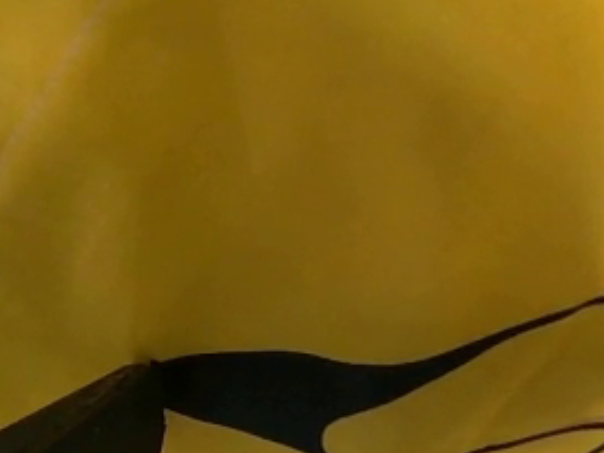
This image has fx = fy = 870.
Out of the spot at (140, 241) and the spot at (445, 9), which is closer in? spot at (445, 9)
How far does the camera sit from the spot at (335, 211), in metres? 0.131
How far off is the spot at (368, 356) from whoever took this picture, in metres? 0.145
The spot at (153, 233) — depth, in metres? 0.136
